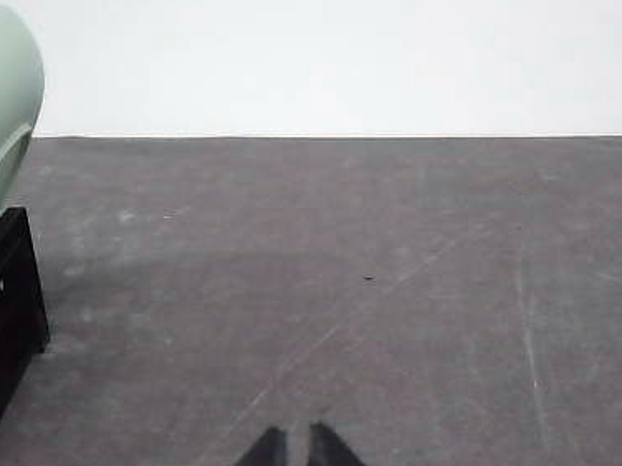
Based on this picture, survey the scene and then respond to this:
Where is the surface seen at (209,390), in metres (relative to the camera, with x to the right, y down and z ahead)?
(-0.049, 0.077, 0.358)

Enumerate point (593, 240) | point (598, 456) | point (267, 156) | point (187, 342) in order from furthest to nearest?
point (267, 156)
point (593, 240)
point (187, 342)
point (598, 456)

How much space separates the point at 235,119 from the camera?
711 mm

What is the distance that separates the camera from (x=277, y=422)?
338mm

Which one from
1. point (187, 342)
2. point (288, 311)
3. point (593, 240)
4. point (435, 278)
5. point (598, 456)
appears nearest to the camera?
point (598, 456)

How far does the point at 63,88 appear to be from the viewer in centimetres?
69.4

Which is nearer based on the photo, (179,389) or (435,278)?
(179,389)

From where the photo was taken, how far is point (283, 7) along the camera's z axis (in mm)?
673

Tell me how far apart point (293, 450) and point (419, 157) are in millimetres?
398

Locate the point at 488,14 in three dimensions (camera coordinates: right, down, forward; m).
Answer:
(0.158, -0.194, 0.682)

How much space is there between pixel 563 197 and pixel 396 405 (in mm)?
304

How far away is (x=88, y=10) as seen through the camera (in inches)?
26.27

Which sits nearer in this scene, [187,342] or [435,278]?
[187,342]

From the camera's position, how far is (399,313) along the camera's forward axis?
0.426 metres

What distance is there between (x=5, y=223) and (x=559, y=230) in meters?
0.369

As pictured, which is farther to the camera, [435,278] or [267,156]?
[267,156]

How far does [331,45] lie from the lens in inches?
27.07

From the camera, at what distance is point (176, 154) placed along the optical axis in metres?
0.669

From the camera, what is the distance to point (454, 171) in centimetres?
63.9

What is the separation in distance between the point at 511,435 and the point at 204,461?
0.448 feet

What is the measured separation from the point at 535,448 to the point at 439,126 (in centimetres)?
44.4

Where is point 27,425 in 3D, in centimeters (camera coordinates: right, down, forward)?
(-12.8, 8.7, 33.2)

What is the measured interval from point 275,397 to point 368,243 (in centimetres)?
17.8
